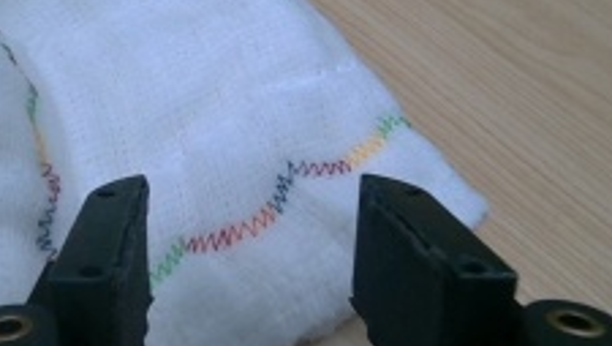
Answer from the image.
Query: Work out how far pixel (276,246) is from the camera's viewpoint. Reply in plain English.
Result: Relative to the camera, pixel (276,246) sits at a depth of 13.6 cm.
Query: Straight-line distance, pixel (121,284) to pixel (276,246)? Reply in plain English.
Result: Measured point to point, pixel (121,284) and pixel (276,246) are 6.8 cm apart.
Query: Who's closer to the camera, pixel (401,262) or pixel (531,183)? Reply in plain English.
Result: Pixel (401,262) and pixel (531,183) differ in depth, and the closer of them is pixel (401,262).
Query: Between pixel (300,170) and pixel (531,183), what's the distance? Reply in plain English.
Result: Pixel (531,183) lies at a distance from pixel (300,170) of about 8.4 cm.
